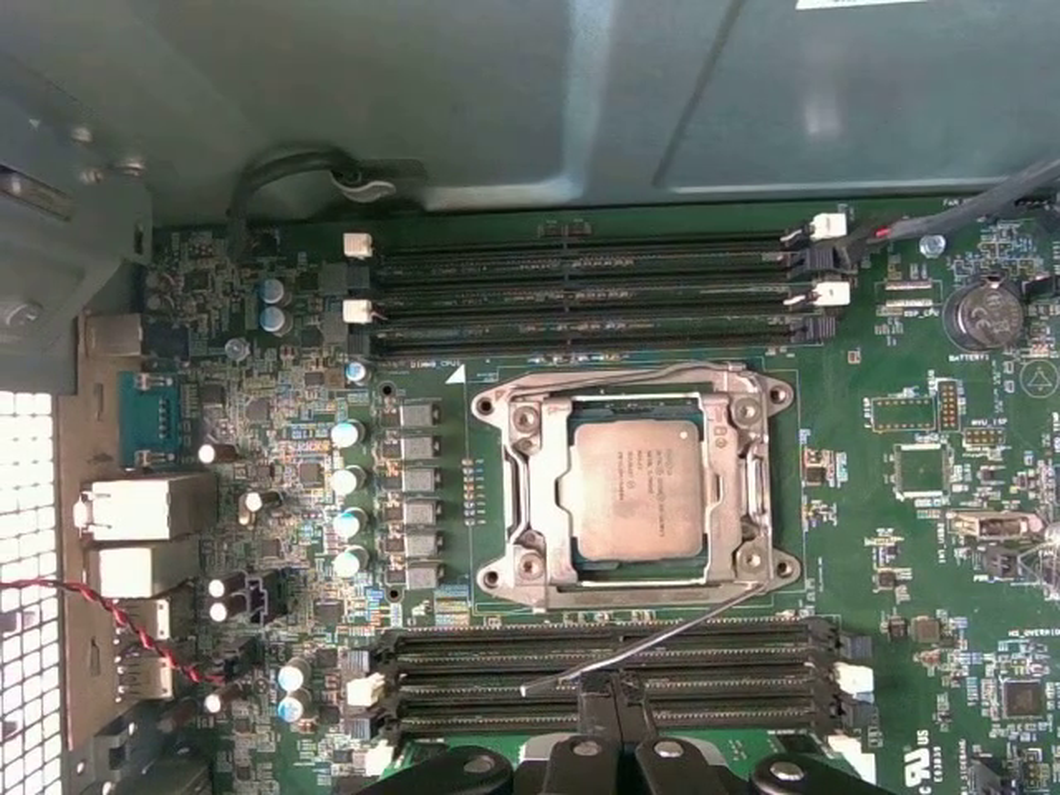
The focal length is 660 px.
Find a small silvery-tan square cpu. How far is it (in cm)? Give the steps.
Location: (628, 491)
Edges: (558, 491), (701, 491)
Apparent span = 701 − 558 = 143 px
True span ≈ 4.4 cm
Depth = focal length × true span / apparent span = 660 × 4.4 / 143 = 20.3 cm
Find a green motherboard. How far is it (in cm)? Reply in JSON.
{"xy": [928, 549], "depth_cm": 20.9}
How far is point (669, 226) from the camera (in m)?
0.212
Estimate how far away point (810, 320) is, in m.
0.193
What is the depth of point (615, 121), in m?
0.159
